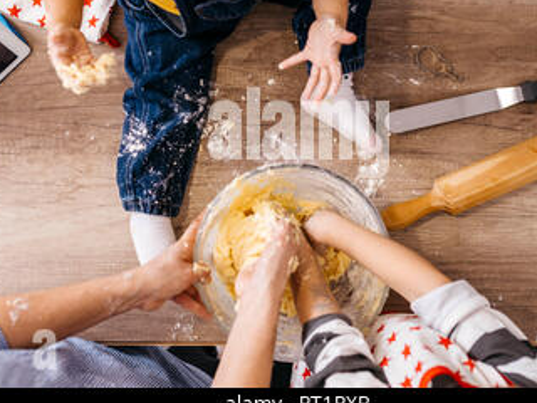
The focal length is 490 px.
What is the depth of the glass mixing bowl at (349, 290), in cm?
69.8
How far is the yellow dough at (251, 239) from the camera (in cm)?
70.3
